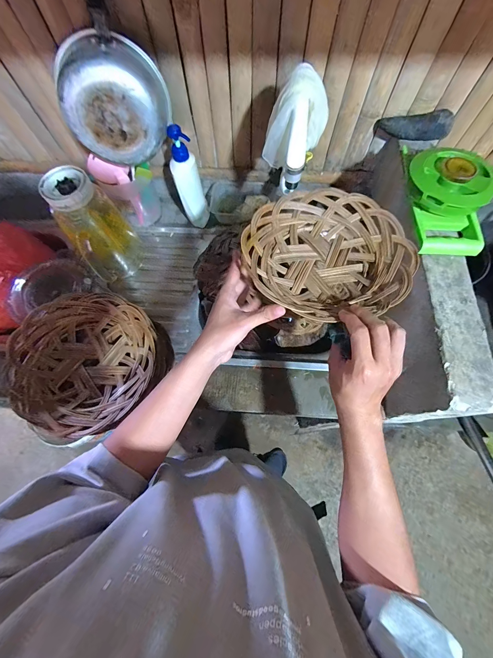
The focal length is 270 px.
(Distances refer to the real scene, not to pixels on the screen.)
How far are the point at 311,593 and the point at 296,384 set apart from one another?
1.215 feet

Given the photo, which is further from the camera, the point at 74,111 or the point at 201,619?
the point at 74,111

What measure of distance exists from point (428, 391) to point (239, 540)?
0.360 meters

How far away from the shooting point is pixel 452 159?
469 mm

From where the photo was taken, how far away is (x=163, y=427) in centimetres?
36.3

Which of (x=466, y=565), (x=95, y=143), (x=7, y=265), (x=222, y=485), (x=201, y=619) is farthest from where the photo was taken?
(x=466, y=565)

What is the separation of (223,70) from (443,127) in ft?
1.486

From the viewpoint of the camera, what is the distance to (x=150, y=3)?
443 mm

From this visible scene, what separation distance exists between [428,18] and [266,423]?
1402 millimetres

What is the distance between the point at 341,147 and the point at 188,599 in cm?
82.3

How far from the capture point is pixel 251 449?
1.361 m

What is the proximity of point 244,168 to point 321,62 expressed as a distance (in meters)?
0.261

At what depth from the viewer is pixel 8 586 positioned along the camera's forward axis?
193mm

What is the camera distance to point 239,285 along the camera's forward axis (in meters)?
0.409

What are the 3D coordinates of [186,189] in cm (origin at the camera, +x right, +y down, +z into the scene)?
(-14.4, -33.7, 64.8)

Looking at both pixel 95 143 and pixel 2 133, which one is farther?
pixel 2 133

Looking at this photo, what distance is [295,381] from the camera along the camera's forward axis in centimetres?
59.9

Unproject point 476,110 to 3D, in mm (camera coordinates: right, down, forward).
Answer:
(478, -453, 557)

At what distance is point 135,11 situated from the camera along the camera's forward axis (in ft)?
1.453

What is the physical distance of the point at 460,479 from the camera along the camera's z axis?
1285mm

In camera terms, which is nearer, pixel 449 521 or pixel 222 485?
pixel 222 485

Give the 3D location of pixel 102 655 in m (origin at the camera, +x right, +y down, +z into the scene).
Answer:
(-0.085, 0.194, 0.159)

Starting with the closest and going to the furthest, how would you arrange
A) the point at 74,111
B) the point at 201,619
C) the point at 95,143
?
the point at 201,619 → the point at 74,111 → the point at 95,143
